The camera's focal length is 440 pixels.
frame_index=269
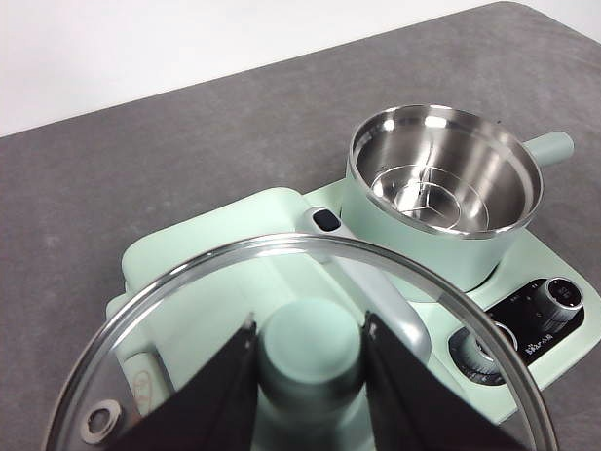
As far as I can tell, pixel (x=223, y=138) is 0.588 m from the camera.
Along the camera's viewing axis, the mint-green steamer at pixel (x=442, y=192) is 0.422 m out.
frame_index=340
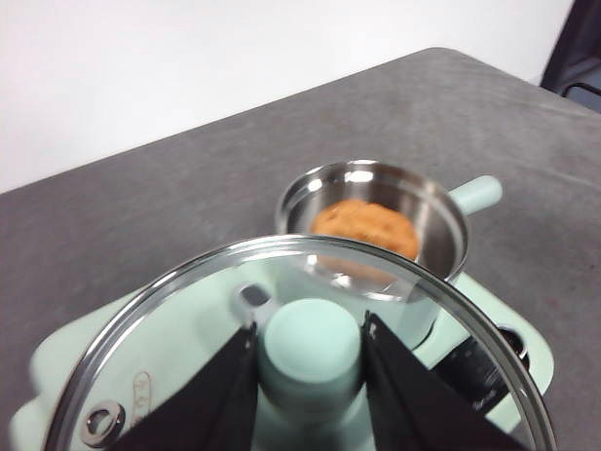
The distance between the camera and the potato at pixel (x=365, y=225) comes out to 0.362 m.
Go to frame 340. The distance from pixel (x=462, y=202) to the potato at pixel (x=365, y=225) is 0.118 m.
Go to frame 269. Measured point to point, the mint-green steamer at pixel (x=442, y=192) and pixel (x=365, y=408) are 0.332 m apart.
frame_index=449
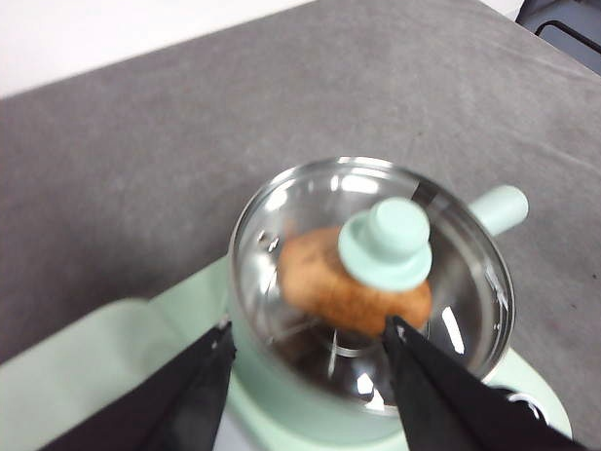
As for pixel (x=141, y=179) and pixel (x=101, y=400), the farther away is pixel (x=141, y=179).
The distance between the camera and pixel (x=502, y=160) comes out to 0.535 m.
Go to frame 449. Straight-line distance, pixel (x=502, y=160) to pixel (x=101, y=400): 0.492 m.
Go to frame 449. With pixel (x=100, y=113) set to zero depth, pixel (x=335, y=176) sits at -0.190 m.
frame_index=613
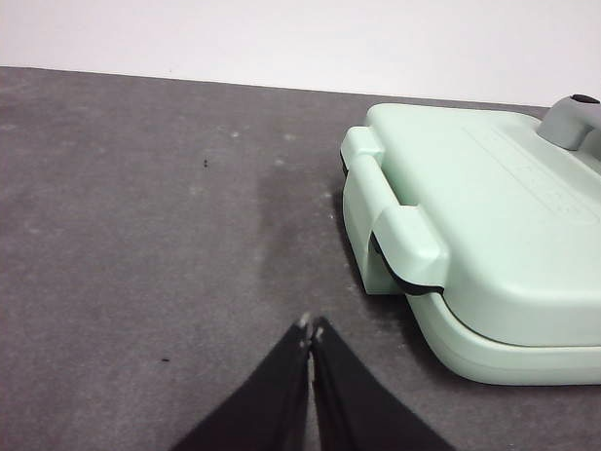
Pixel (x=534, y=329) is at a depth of 0.203 m.
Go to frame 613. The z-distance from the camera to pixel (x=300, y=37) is 0.659 m.
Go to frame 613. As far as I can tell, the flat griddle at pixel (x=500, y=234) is 0.228 m from the camera.
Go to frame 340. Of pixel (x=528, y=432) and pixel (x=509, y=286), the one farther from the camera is pixel (x=509, y=286).
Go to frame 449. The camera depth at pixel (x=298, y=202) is 0.269 m.
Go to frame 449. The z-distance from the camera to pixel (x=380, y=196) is 0.295 m.
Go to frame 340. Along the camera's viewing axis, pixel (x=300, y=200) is 0.377 m out.
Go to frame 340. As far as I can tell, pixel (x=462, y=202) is 0.418 m from the camera.
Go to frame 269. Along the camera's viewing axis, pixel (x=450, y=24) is 0.831 m out.
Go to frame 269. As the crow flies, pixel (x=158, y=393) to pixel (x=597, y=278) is 0.450 m.
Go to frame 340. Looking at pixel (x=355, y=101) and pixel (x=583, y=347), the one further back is pixel (x=355, y=101).
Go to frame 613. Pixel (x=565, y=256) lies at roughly 0.217 m from the camera.
